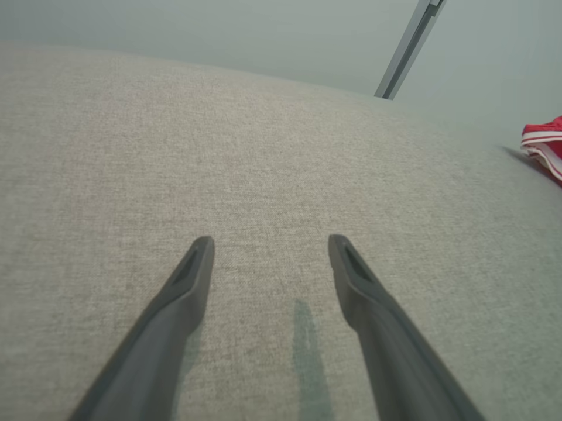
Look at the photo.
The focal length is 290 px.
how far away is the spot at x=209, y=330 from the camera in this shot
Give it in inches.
4.3 inches
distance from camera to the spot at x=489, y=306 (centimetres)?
16.1 centimetres
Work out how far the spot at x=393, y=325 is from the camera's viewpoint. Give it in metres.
0.068 metres
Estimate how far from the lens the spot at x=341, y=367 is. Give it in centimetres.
11.4 centimetres
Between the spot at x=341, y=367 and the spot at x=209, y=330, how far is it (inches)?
2.2 inches
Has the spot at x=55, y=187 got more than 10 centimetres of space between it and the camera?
yep
